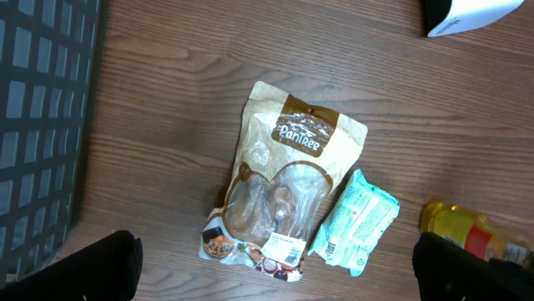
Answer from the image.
**Question:** Tell me the gap between the fingertips and the brown snack bag @ 301,140.
A) 6.8 in
B) 4.7 in
C) 9.8 in
**Answer:** C)

**Question:** In the direction the gripper is pointing, how far off is the teal packet @ 360,217?
A) 3.7 in
B) 7.8 in
C) 1.8 in
**Answer:** B)

**Question:** how far sideways is the teal packet @ 360,217 from the tool tip
A) left 4.6 in
B) right 4.6 in
**Answer:** B)

